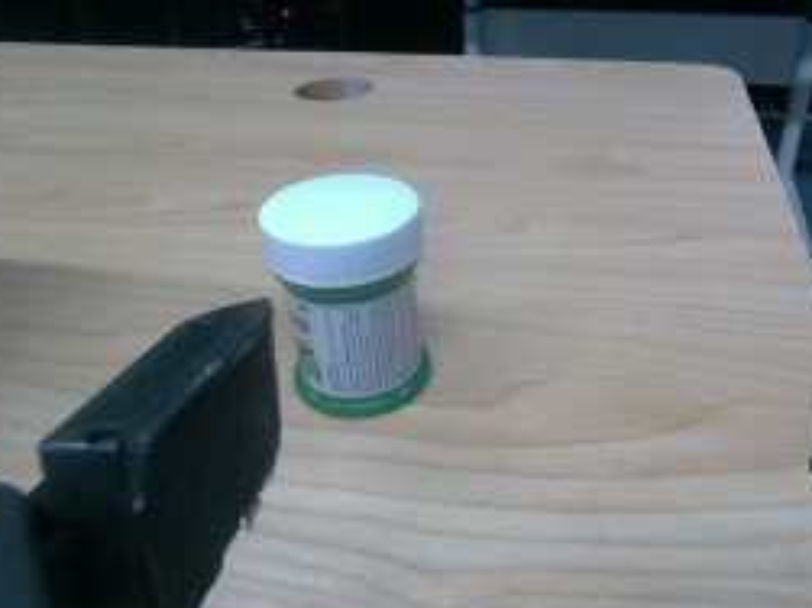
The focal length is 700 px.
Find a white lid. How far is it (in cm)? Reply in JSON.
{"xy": [341, 224], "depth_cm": 16.8}
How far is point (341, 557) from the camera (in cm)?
15.3
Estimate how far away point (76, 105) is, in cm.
41.2
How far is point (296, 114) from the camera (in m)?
0.393
